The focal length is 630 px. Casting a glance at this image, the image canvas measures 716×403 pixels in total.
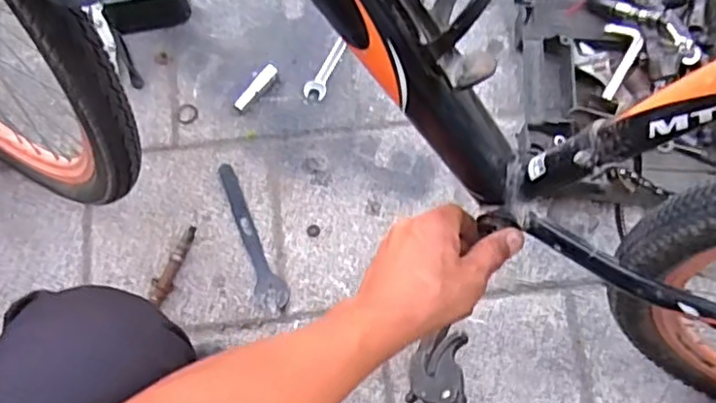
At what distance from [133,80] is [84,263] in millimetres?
260

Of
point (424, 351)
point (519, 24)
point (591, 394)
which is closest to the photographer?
point (424, 351)

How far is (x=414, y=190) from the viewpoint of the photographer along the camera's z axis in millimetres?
858

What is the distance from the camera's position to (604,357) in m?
0.804

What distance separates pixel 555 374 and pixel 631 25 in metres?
0.488

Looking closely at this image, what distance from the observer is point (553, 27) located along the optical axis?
0.913m

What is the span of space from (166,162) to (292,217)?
18.8cm

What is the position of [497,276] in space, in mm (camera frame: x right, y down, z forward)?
(183, 99, 825)

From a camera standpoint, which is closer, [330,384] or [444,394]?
[330,384]

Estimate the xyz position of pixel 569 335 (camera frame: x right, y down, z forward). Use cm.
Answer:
(27.3, 17.4, 80.9)

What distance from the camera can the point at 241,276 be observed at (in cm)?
81.7

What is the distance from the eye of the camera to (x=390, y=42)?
39.6cm

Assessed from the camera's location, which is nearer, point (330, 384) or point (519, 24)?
point (330, 384)

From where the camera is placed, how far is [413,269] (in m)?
0.455

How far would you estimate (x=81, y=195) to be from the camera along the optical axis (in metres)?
0.697

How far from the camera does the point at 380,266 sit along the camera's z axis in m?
0.484

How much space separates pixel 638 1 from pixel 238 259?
64.3 centimetres

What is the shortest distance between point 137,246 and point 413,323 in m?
0.504

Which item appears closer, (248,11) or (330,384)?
(330,384)

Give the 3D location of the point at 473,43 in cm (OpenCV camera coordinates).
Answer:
(16.8, -23.0, 90.9)

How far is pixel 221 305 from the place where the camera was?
805 millimetres

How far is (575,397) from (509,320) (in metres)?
0.124

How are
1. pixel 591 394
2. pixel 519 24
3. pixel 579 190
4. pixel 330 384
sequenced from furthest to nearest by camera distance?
pixel 519 24 → pixel 591 394 → pixel 579 190 → pixel 330 384
